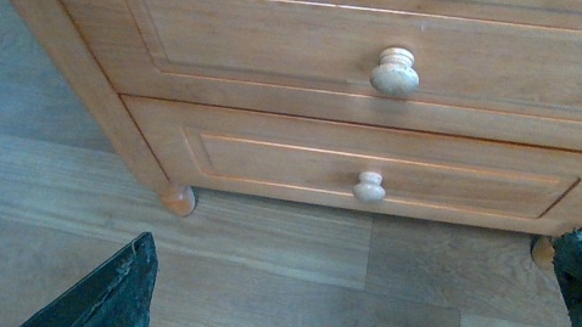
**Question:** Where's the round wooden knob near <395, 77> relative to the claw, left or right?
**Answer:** right

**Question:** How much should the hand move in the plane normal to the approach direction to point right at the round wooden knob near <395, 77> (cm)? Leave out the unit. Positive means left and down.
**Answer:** [-3.6, +2.6]

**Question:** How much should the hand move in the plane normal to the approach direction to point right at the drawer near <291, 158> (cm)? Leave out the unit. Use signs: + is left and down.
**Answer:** [+2.2, +13.8]

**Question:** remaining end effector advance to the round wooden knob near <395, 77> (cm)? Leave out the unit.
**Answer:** 15.1

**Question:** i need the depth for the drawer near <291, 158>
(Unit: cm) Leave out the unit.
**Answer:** 38.6

